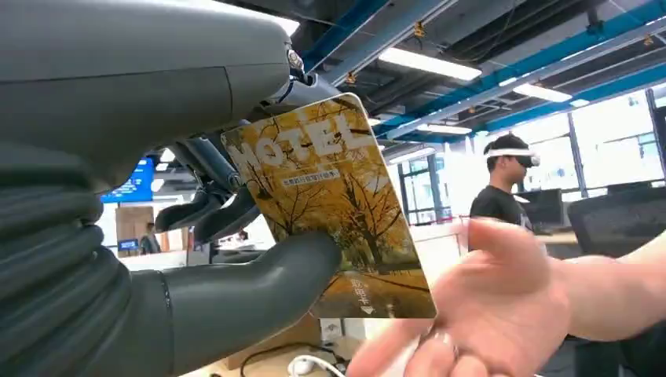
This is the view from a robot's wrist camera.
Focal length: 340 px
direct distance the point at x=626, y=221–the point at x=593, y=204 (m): 0.063
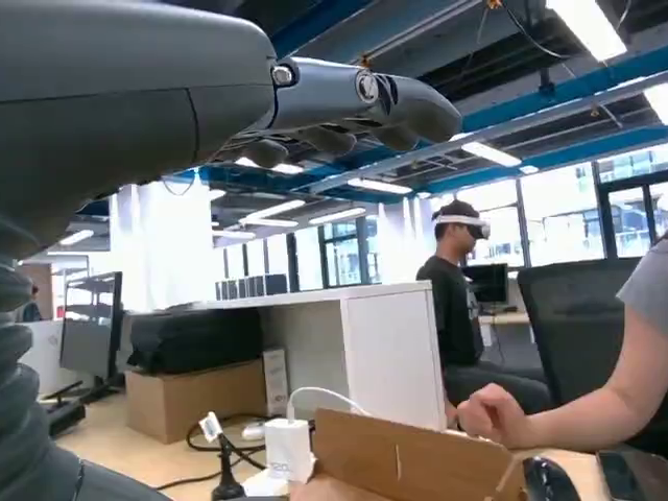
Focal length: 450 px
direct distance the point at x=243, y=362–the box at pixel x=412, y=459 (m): 0.651
